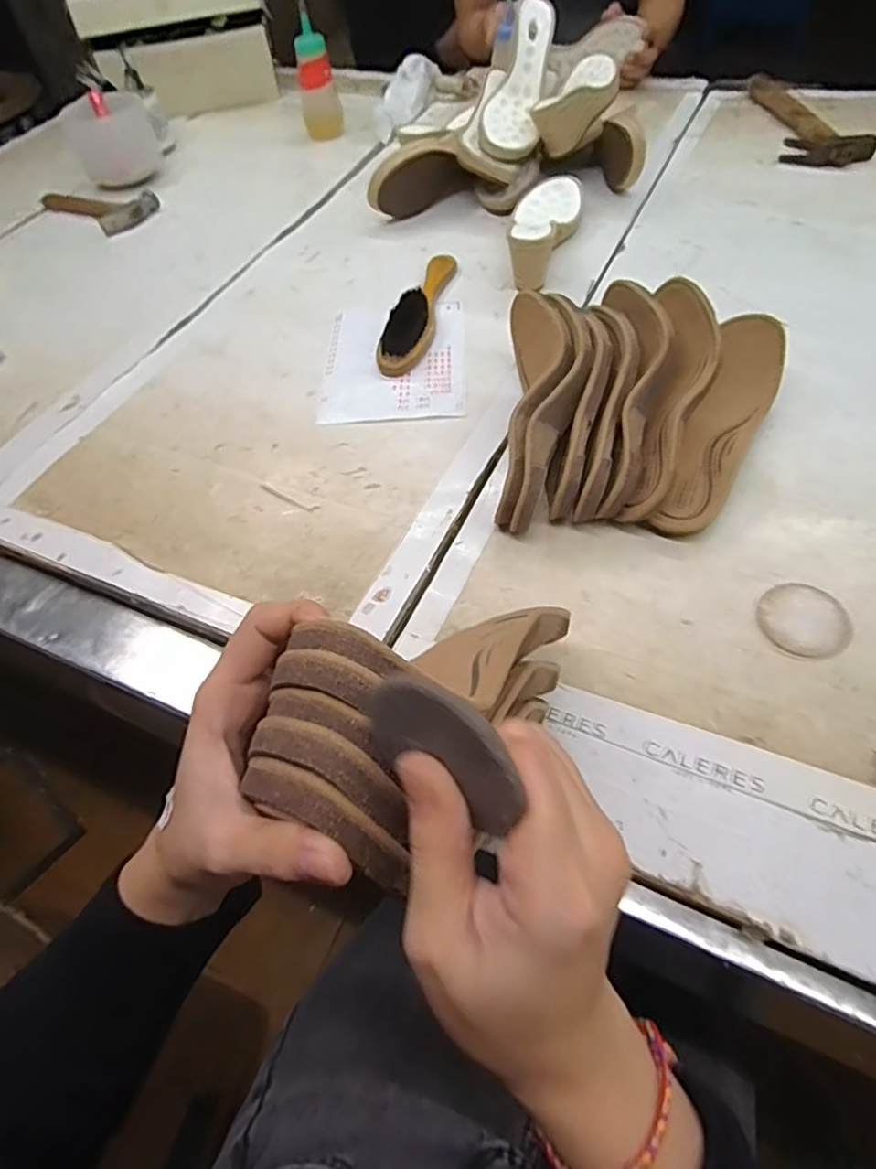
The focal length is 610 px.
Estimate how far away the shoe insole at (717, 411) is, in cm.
50.8
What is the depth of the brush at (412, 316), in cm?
67.9
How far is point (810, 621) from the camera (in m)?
0.43
